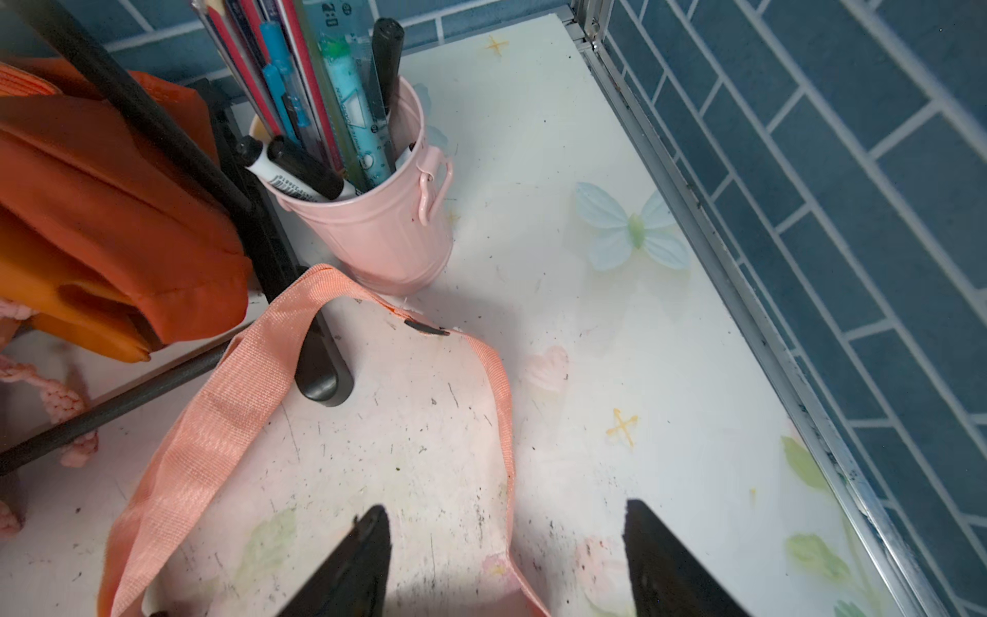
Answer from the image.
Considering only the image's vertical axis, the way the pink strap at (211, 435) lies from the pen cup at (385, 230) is down.
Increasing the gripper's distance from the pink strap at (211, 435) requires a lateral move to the right.
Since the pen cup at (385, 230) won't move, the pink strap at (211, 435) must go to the right in the image to meet it.
